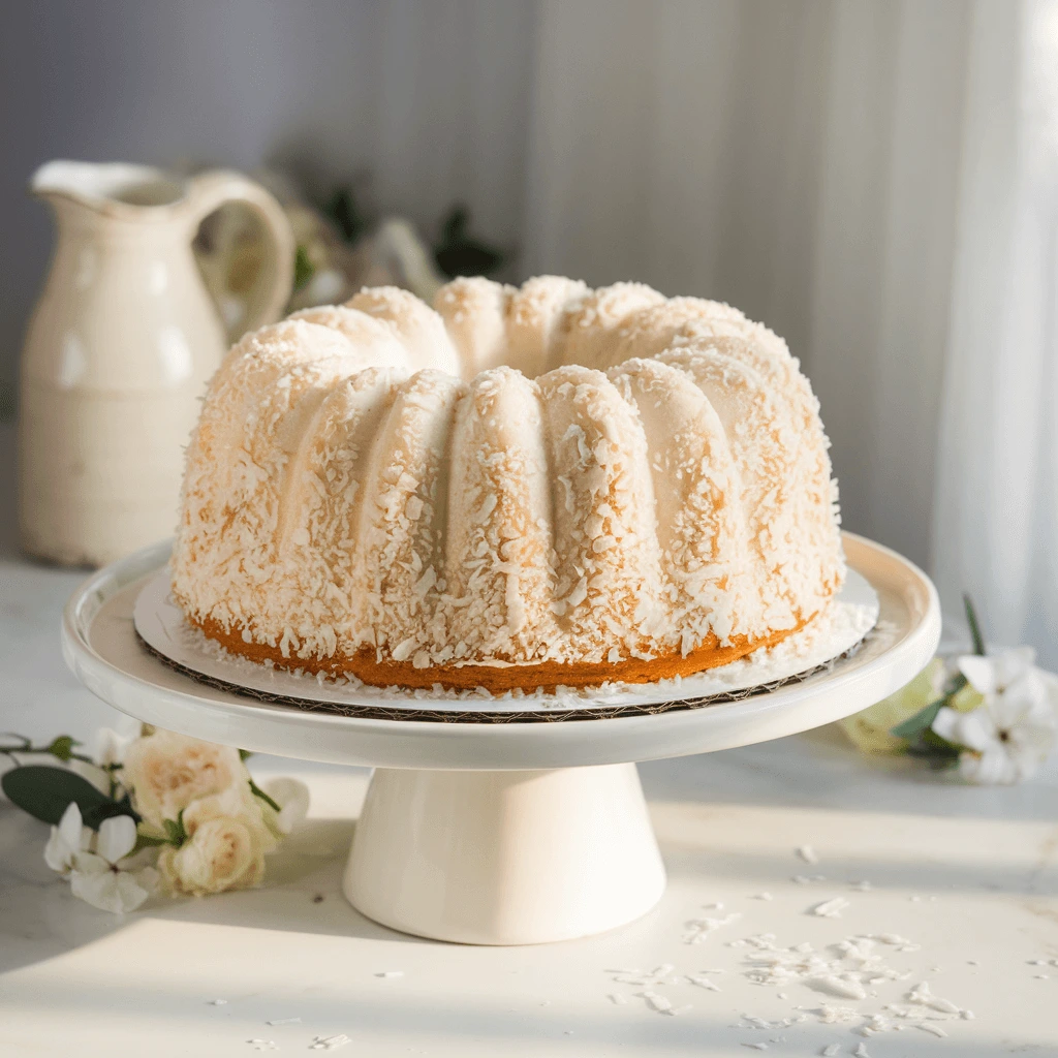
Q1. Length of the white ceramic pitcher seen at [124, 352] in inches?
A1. 8.9

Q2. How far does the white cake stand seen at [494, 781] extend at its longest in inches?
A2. 11.9

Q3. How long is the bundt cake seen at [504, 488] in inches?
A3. 8.7

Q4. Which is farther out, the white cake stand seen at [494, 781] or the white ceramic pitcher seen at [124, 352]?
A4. white ceramic pitcher

